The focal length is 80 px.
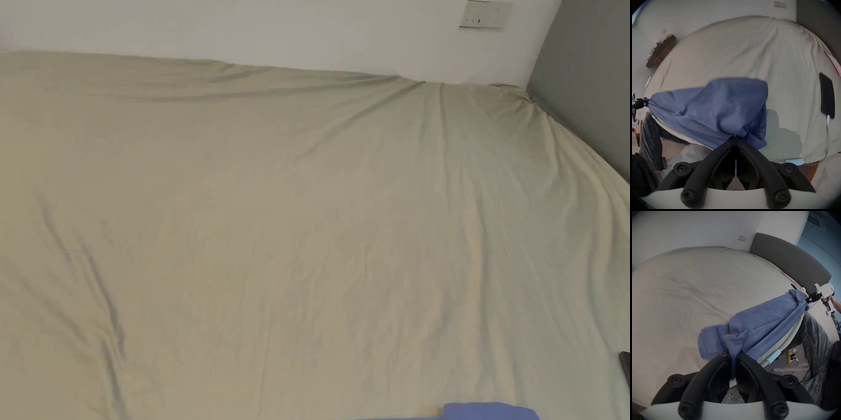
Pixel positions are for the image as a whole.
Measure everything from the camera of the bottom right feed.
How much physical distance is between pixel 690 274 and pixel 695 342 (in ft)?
1.04

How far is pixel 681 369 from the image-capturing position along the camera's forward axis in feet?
0.36

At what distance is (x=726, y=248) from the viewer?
0.96 metres

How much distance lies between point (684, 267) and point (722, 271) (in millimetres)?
241

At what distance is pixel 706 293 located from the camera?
0.25 metres

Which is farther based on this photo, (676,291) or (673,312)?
(676,291)

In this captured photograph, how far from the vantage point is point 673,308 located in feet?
0.59

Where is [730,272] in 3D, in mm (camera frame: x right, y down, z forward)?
(-33, -242, 388)

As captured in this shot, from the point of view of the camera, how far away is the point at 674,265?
32.3 centimetres

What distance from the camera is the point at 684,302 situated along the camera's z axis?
0.20 meters

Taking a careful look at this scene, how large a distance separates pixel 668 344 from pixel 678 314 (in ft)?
0.28

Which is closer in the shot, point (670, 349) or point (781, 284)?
point (670, 349)

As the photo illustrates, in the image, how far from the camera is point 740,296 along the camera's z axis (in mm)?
284

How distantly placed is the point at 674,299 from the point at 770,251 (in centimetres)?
147.2

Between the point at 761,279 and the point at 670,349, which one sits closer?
the point at 670,349

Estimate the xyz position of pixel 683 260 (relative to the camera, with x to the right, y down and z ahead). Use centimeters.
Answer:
(-38.0, -39.8, 37.8)

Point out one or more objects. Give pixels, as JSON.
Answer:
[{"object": "blue shirt", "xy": [755, 331]}]

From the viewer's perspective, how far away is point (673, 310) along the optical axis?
17.7cm
